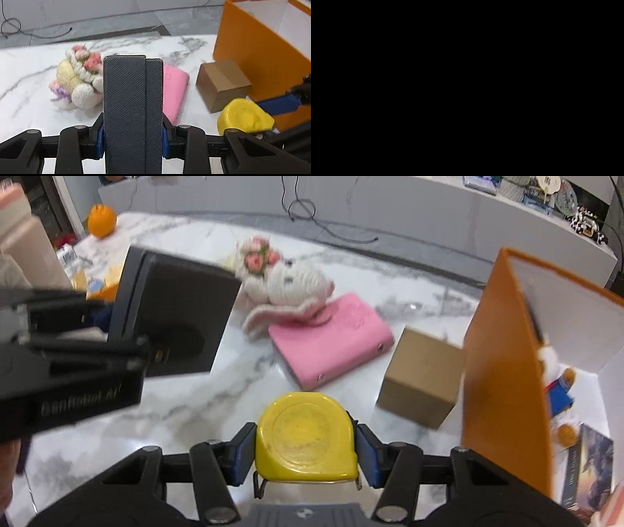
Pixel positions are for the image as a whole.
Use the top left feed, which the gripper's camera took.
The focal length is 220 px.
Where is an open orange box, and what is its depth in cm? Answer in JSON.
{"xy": [271, 51], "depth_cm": 23.6}
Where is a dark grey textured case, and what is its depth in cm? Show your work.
Location: (132, 113)
Edge pixels: (103, 116), (162, 116)
Apparent size = 162 - 103 = 59 px
Actual size: about 2.9 cm
Depth = focal length * actual size / apparent size = 220 * 2.9 / 59 = 10.8 cm
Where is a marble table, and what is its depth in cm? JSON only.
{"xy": [1, 75], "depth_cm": 33.0}
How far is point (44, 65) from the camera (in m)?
0.352
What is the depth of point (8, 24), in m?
1.135
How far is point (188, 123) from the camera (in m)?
0.260
